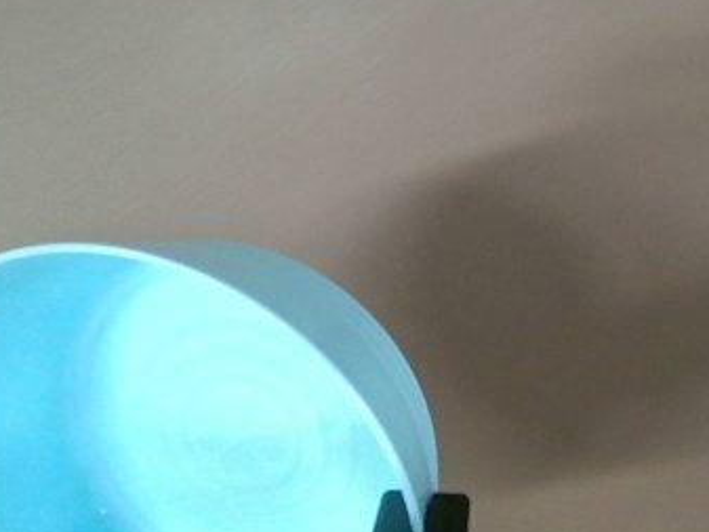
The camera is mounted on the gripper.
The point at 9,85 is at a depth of 31.0 cm.
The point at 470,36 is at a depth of 25.3 cm.
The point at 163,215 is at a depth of 30.6 cm.
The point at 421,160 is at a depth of 27.0 cm.
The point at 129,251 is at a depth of 14.7 cm.
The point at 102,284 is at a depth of 19.1 cm.
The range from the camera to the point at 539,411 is 28.2 cm.
